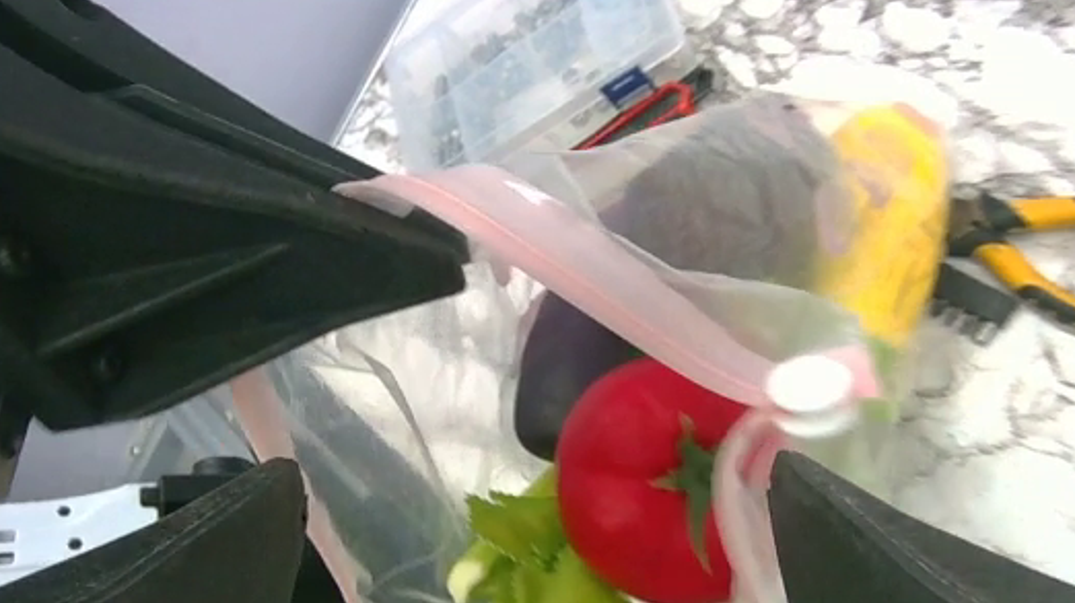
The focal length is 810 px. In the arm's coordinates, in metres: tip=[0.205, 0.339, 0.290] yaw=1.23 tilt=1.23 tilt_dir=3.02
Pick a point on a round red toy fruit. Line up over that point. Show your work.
Round red toy fruit: pixel (645, 478)
Spot straight below the gripper: (727, 522)
Offset right in the image ≈ -0.022 m
Offset up in the image ≈ 0.014 m
Image right, in the arm's axes = (cos(yaw), sin(yaw)) = (cos(1.23), sin(1.23)) = (0.334, 0.942)
Image up, in the arm's axes = (-sin(yaw), cos(yaw)) = (-0.942, 0.334)
Move = offset right × image right + offset up × image up = -0.022 × (0.334, 0.942) + 0.014 × (-0.942, 0.334) = (-0.021, -0.016) m
Target = tip + move = (0.205, 0.339) + (-0.021, -0.016) = (0.184, 0.323) m
Length of the move = √((-0.021)² + (-0.016)²) = 0.026 m
Lined up already (within 0.02 m)? 0.026 ≥ 0.02, so no
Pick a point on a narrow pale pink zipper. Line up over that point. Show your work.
Narrow pale pink zipper: pixel (581, 262)
Spot straight below the gripper: (727, 522)
Offset right in the image ≈ 0.008 m (measured parallel to the ground, though from here the point appears left of the landing spot)
Offset up in the image ≈ 0.042 m
Image right, in the arm's axes = (cos(yaw), sin(yaw)) = (cos(1.23), sin(1.23)) = (0.334, 0.942)
Image up, in the arm's axes = (-sin(yaw), cos(yaw)) = (-0.942, 0.334)
Move = offset right × image right + offset up × image up = 0.008 × (0.334, 0.942) + 0.042 × (-0.942, 0.334) = (-0.037, 0.022) m
Target = tip + move = (0.205, 0.339) + (-0.037, 0.022) = (0.168, 0.361) m
Length of the move = √((-0.037)² + 0.022²) = 0.043 m
Lined up already (within 0.02 m)? 0.043 ≥ 0.02, so no
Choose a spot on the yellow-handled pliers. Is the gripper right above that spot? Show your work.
Yellow-handled pliers: pixel (1034, 282)
Spot straight below the gripper: (727, 522)
Offset right in the image ≈ 0.085 m
Offset up in the image ≈ 0.112 m
Image right, in the arm's axes = (cos(yaw), sin(yaw)) = (cos(1.23), sin(1.23)) = (0.334, 0.942)
Image up, in the arm's axes = (-sin(yaw), cos(yaw)) = (-0.942, 0.334)
Move = offset right × image right + offset up × image up = 0.085 × (0.334, 0.942) + 0.112 × (-0.942, 0.334) = (-0.077, 0.117) m
Target = tip + move = (0.205, 0.339) + (-0.077, 0.117) = (0.128, 0.456) m
Length of the move = √((-0.077)² + 0.117²) = 0.140 m
Lined up (within 0.02 m)? 0.140 ≥ 0.02, so no
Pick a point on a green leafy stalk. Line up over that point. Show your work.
Green leafy stalk: pixel (532, 591)
Spot straight below the gripper: (727, 522)
Offset right in the image ≈ -0.065 m
Offset up in the image ≈ -0.017 m
Image right, in the arm's axes = (cos(yaw), sin(yaw)) = (cos(1.23), sin(1.23)) = (0.334, 0.942)
Image up, in the arm's axes = (-sin(yaw), cos(yaw)) = (-0.942, 0.334)
Move = offset right × image right + offset up × image up = -0.065 × (0.334, 0.942) + (-0.017) × (-0.942, 0.334) = (-0.006, -0.067) m
Target = tip + move = (0.205, 0.339) + (-0.006, -0.067) = (0.199, 0.272) m
Length of the move = √((-0.006)² + (-0.067)²) = 0.067 m
Lined up already (within 0.02 m)? 0.067 ≥ 0.02, so no
